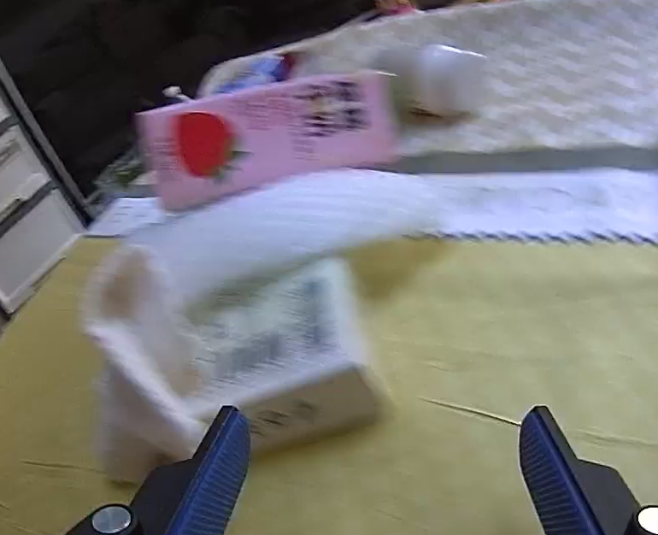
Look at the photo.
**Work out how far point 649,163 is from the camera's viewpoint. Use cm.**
21.9 centimeters.

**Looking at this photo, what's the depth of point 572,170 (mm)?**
238 millimeters.

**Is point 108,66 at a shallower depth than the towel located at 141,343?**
No.

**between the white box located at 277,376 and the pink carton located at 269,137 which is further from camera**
The pink carton.

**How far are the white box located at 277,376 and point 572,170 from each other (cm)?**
17.5 centimeters.

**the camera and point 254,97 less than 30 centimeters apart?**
Yes.

